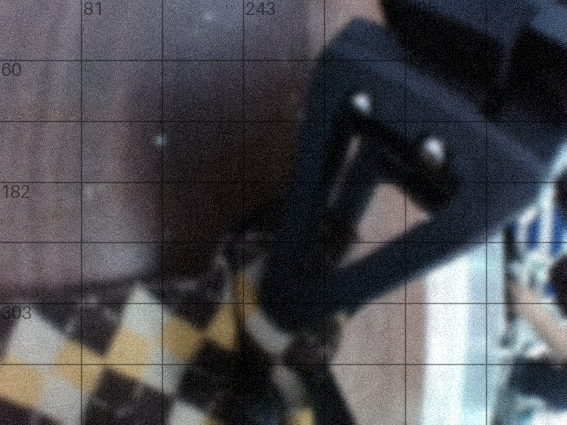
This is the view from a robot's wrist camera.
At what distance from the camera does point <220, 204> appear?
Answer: 0.098 m
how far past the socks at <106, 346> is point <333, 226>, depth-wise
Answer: 0.033 m
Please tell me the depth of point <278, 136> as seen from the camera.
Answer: 0.120 m
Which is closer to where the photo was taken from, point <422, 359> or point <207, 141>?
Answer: point <207, 141>
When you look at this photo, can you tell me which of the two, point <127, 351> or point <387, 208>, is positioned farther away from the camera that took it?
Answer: point <387, 208>
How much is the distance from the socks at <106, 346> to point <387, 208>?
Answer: 0.164 m
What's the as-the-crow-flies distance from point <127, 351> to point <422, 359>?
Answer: 0.216 m
